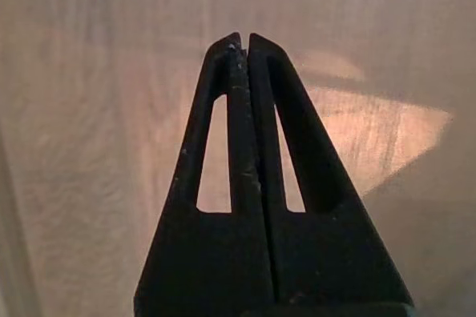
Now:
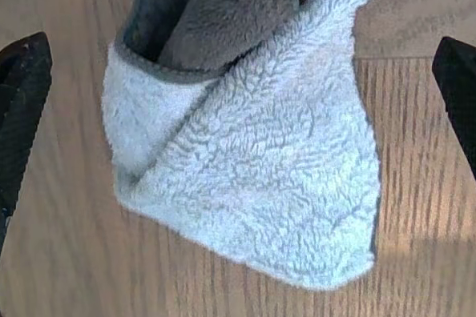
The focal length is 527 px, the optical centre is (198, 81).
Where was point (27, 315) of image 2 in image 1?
[62, 14]
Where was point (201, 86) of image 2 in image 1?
out of view
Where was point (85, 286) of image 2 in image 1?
out of view
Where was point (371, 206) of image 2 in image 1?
out of view
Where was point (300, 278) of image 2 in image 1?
out of view
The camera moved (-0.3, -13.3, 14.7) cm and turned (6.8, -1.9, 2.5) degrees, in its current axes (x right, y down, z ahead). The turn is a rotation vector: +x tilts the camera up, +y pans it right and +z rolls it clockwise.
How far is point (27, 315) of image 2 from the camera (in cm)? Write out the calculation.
Same point in image 1: (62, 14)
Lens distortion: small
Without the rotation = (62, 14) rotated by (-6.8, 1.9, -2.5) degrees = (80, 83)
Disparity in y = 83 − 315 = -232 px
Pixels from centre = 83 − 81 = 2 px
Depth = (focal length × move down − pixels from centre × move ahead) / disparity = (527 × (-13.3) − 2 × 14.7) / (-232) = (-7009.1 − 29.4) / (-232) = -7038.5 / (-232) = 30.3 cm
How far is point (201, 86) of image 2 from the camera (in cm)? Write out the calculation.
Same point in image 1: out of view, so can't triangulate
Depth ≈ 17.6 cm
